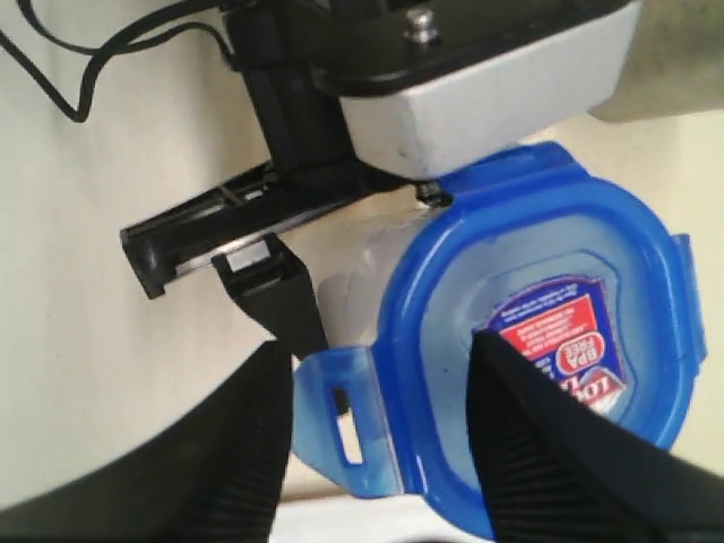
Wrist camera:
Query: Depth to point <269, 286>, please.
A) 16.1 cm
B) 10.5 cm
Result: A) 16.1 cm
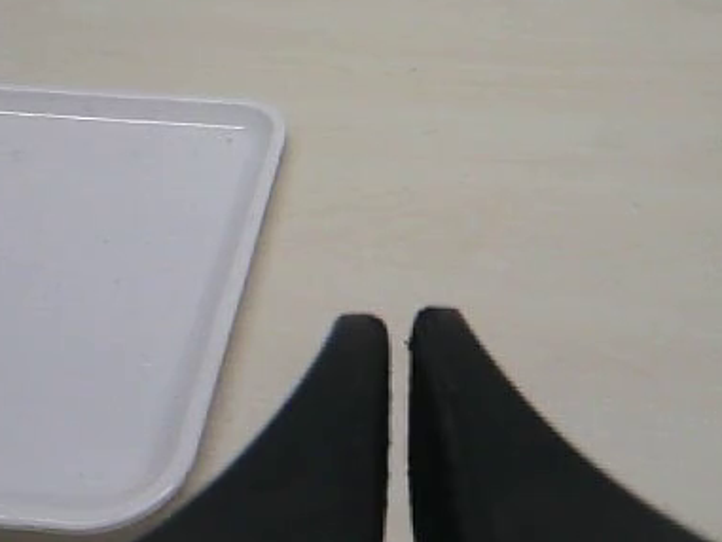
Query: Depth to the tray @ <8, 296>, please.
A) 65.7 cm
B) 40.5 cm
Result: B) 40.5 cm
